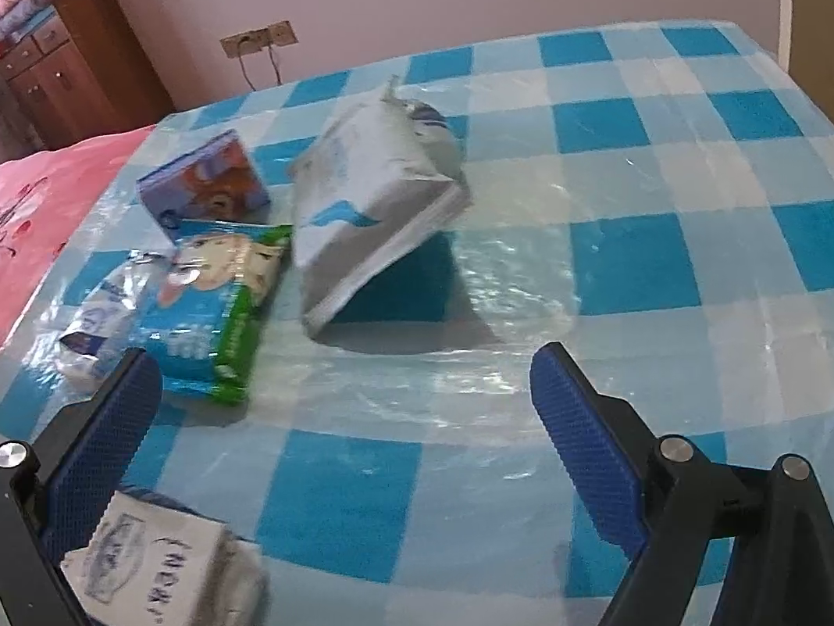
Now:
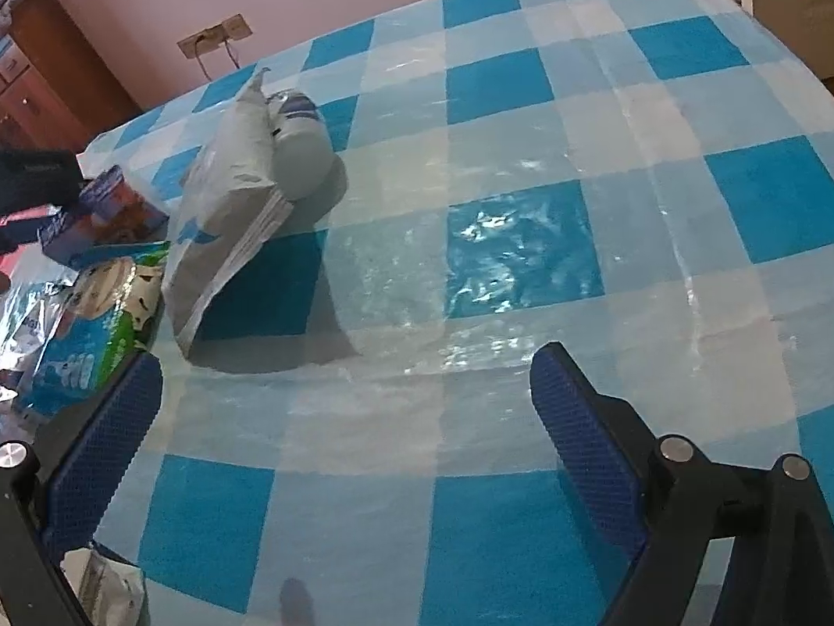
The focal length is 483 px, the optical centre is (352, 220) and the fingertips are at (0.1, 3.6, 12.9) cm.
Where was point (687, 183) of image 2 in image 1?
[758, 225]
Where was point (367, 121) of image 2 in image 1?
[481, 140]
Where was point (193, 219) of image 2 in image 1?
[342, 203]
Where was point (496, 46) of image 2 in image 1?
[594, 90]
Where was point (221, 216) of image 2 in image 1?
[387, 203]
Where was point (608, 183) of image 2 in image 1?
[699, 218]
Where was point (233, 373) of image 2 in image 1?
[367, 354]
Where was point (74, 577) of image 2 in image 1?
[200, 554]
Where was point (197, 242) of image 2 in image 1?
[353, 225]
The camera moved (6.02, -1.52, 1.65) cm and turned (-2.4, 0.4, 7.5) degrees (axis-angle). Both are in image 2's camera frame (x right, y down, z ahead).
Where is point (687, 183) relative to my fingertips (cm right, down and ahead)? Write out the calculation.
Same point in image 1: (758, 225)
Lens distortion: too large to triangulate
Depth ~ 15.2 cm
Right of the camera ~ 12.9 cm
Down from the camera ~ -1.4 cm
From the fingertips = (right, down, depth) - fingertips = (12.9, -1.4, 15.2) - (0.1, 3.6, 12.9) = (12.8, -5.0, 2.3) cm
Between the fingers? no
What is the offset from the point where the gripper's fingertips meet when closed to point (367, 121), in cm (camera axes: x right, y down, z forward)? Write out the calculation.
Same point in image 1: (481, 140)
Lens distortion: small
Corrected for the turn = (481, 140) rotated by (2.4, -0.4, -7.5) degrees = (466, 103)
Parallax in x = 466 - 367 = 99 px
Pixels from centre = 466 - 352 = 114 px
Depth = (focal length * move right - pixels from centre * move ahead) / parallax = (483 * 6.02 - 114 * 1.65) / 99 = (2907.66 - 188.1) / 99 = 2719.56 / 99 = 27.5 cm
Right of the camera = (x - centre x) * depth / focal length = (367 - 352) * 27.5 / 483 = 0.9 cm
Down from the camera = (y - centre y) * depth / focal length = (121 - 220) * 27.5 / 483 = -5.6 cm
From the fingertips = (right, down, depth) - fingertips = (0.9, -5.6, 27.5) - (0.1, 3.6, 12.9) = (0.8, -9.2, 14.6) cm
Between the fingers? no
